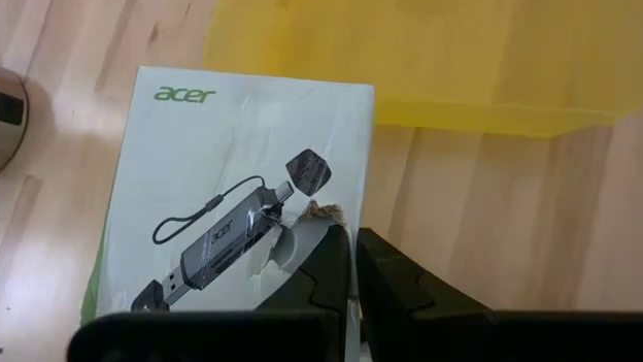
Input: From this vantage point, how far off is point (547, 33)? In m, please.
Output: 0.239 metres
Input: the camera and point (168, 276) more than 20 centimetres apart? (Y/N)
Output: N
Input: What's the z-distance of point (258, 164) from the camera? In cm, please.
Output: 10.9 centimetres
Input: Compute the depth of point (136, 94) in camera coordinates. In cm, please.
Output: 11.4 centimetres
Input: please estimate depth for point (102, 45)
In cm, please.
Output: 33.1 centimetres
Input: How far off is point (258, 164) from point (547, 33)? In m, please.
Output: 0.247 metres
